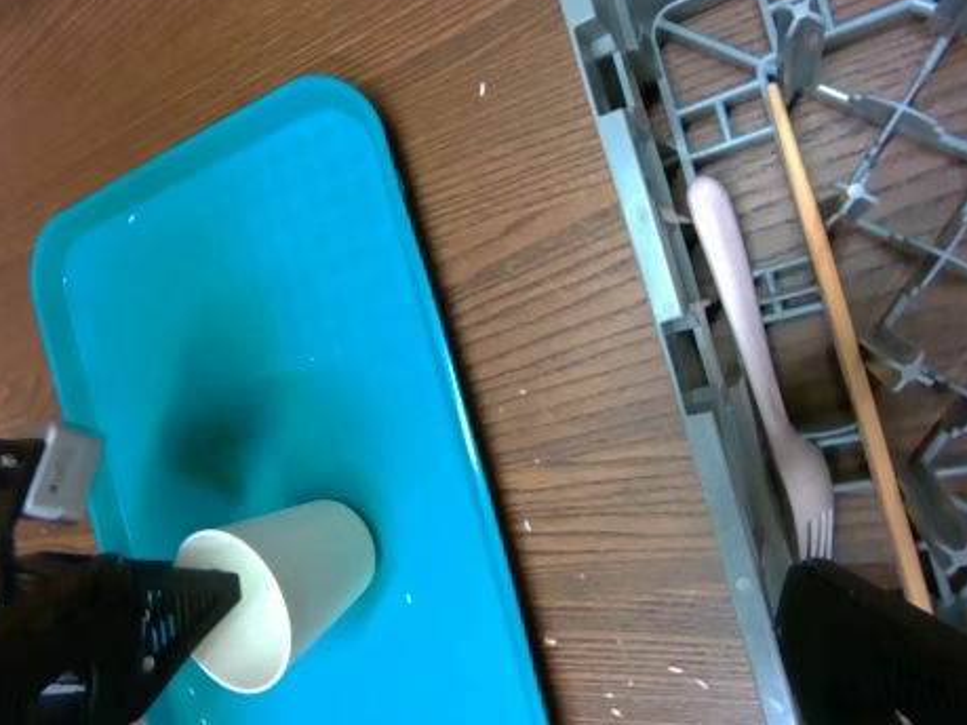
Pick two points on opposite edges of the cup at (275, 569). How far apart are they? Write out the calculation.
Physical span ≈ 6.6 cm
Edges: (262, 517), (298, 655)
Span in the image = sqrt((298 - 262)^2 + (655 - 517)^2) = 143 px
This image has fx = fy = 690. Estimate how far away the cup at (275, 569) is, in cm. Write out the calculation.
Depth = focal length * physical span / span in the image = 690 * 6.6 / 143 = 31.8 cm
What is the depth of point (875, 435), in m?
0.24
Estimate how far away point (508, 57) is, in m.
0.32
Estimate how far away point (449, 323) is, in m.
0.35
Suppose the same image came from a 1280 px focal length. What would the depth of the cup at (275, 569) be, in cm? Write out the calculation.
Depth = focal length * physical span / span in the image = 1280 * 6.6 / 143 = 59.1 cm
